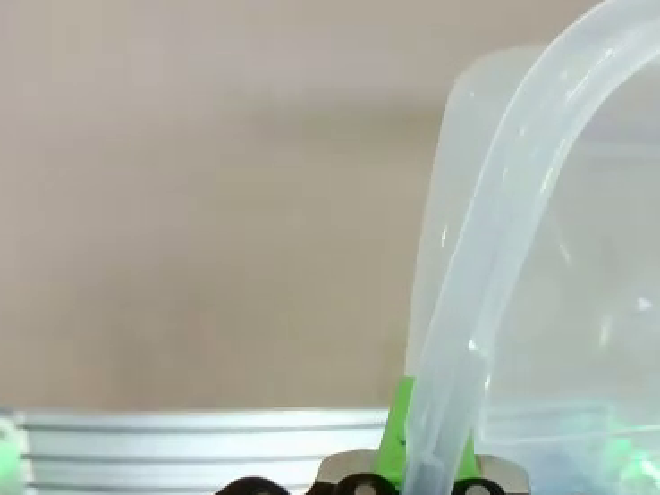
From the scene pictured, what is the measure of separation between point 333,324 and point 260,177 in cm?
10.4

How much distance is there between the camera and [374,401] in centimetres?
42.5

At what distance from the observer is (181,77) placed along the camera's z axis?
36.1 centimetres

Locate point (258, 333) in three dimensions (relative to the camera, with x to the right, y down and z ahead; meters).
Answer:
(-0.045, 0.053, 0.400)

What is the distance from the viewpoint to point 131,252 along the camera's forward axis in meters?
0.374

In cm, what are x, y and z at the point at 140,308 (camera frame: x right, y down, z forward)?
(-11.6, 3.6, 38.2)

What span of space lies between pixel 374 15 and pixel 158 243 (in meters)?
0.188

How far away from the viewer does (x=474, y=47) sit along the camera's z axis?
1.282 feet

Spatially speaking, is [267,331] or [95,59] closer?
[95,59]

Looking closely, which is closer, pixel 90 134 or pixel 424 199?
pixel 90 134

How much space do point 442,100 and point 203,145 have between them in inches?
5.88

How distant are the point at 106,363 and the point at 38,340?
0.150 ft

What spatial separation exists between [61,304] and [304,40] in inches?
8.46

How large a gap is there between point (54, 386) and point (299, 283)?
6.71 inches

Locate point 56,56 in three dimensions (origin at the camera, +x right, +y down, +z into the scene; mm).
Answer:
(-160, -110, 343)

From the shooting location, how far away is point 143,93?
35.8 cm

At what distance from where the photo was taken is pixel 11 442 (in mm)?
512

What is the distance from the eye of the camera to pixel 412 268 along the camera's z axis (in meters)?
0.411

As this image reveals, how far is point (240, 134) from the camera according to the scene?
37.4 cm

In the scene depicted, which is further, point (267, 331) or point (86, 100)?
point (267, 331)

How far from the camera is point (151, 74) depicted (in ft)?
1.170
